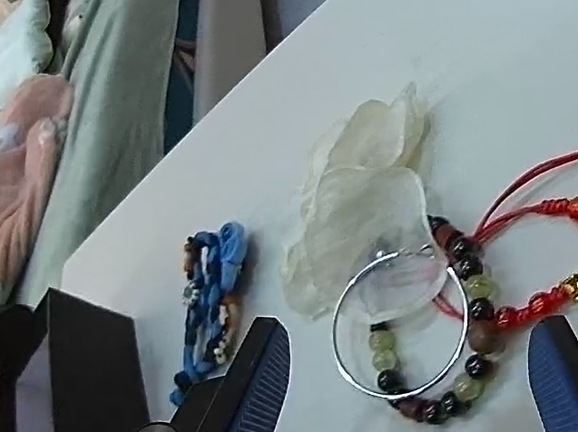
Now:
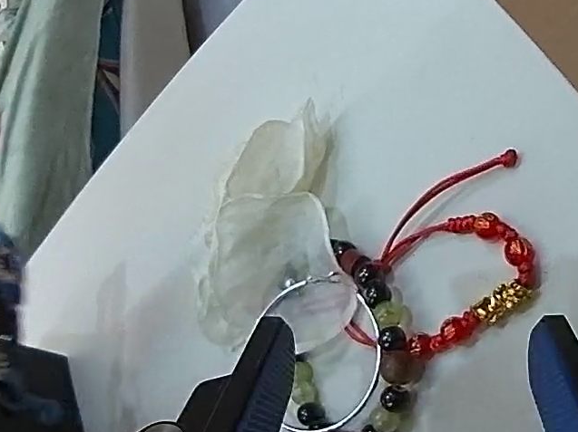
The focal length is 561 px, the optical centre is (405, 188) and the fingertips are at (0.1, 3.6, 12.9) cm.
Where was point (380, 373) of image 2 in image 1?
[466, 343]
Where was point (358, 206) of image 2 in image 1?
[453, 185]
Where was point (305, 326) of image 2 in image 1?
[393, 296]
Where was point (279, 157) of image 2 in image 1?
[379, 133]
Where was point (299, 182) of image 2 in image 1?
[399, 158]
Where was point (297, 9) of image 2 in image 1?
out of view
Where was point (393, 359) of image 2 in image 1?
[481, 328]
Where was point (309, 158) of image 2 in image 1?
[409, 136]
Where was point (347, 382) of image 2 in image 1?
[431, 351]
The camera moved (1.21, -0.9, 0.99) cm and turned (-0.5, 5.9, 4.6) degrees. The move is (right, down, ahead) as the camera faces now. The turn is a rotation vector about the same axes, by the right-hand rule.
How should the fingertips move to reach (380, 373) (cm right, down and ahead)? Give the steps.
Same point in image 1: (466, 343)
Lens distortion: too large to triangulate
Depth by eye ~ 15.8 cm
Right of the camera ~ -0.7 cm
Down from the camera ~ 5.5 cm
Offset = (right, down, depth) - fingertips = (-0.7, 5.5, 15.8) - (0.1, 3.6, 12.9) = (-0.8, 1.9, 2.9) cm
Would closing now pinch that exact spot? no
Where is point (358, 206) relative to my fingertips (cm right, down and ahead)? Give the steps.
Same point in image 1: (453, 185)
Lens distortion: small
Without the rotation = (453, 185) rotated by (0.5, -5.9, -4.6) degrees = (395, 179)
Shift in x = 395 - 358 = 37 px
Pixels from centre = 395 - 405 = -10 px
Depth = (focal length * move right - pixels from centre * move ahead) / shift = (561 * 1.21 - (-10) * 0.99) / 37 = (678.81 - (-9.9)) / 37 = 688.71 / 37 = 18.6 cm
Right of the camera = (x - centre x) * depth / focal length = (358 - 405) * 18.6 / 561 = -1.6 cm
Down from the camera = (y - centre y) * depth / focal length = (206 - 188) * 18.6 / 561 = 0.6 cm
Offset = (right, down, depth) - fingertips = (-1.6, 0.6, 18.6) - (0.1, 3.6, 12.9) = (-1.7, -3.0, 5.7) cm
Would closing now pinch that exact spot? no
